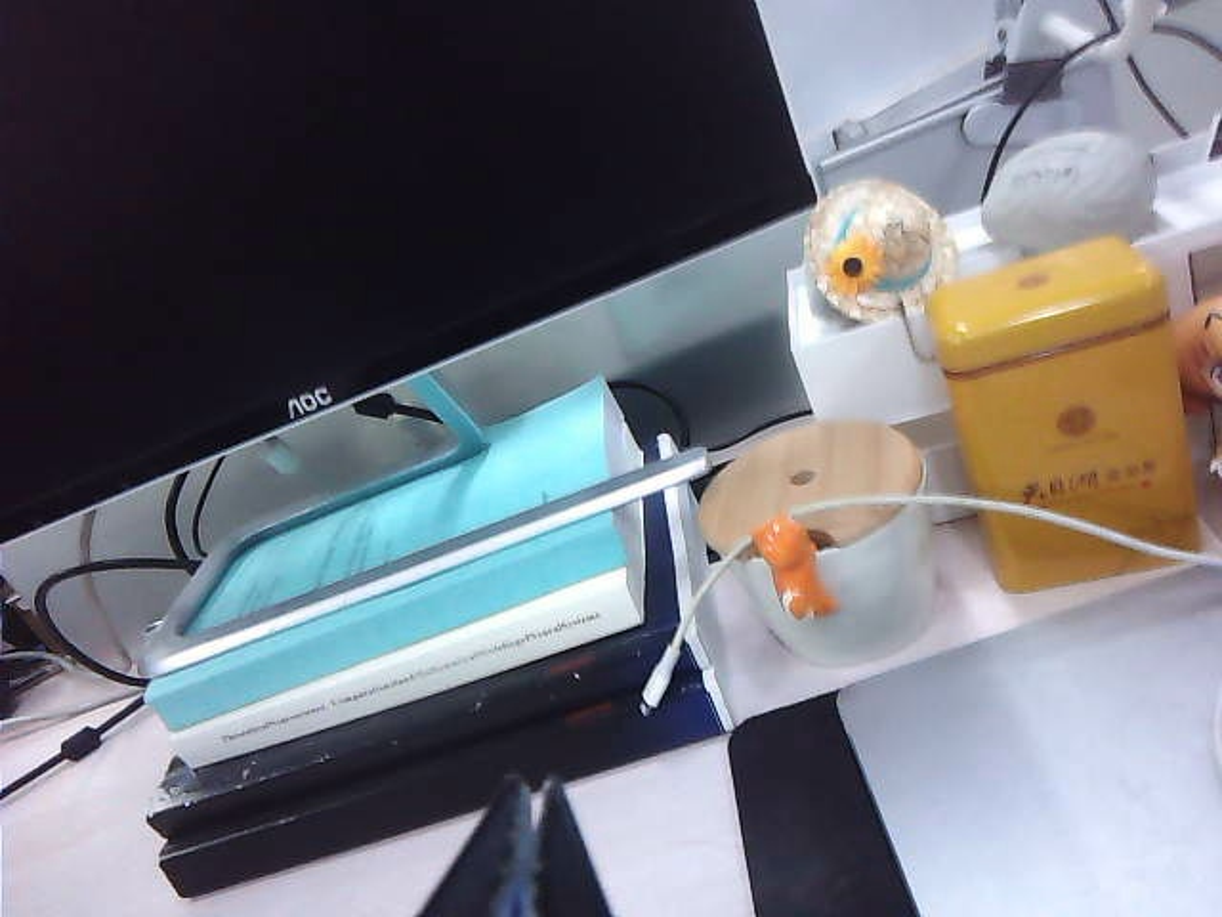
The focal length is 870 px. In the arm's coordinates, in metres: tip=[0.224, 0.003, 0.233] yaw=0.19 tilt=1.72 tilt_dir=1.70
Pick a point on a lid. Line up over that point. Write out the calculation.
Lid: pixel (1075, 295)
Going straight down, the gripper lands: below the picture
Offset right in the picture ≈ 0.166 m
Offset up in the picture ≈ 0.271 m
Picture right, in the arm's axes = (cos(yaw), sin(yaw)) = (cos(0.19), sin(0.19)) = (0.982, 0.189)
Picture up, in the arm's axes = (-sin(yaw), cos(yaw)) = (-0.189, 0.982)
Move = offset right × picture right + offset up × picture up = 0.166 × (0.982, 0.189) + 0.271 × (-0.189, 0.982) = (0.112, 0.297) m
New position = tip + move = (0.224, 0.003) + (0.112, 0.297) = (0.336, 0.300) m
Length of the move = √(0.112² + 0.297²) = 0.317 m
Already lined up (within 0.02 m)? 0.317 ≥ 0.02, so no
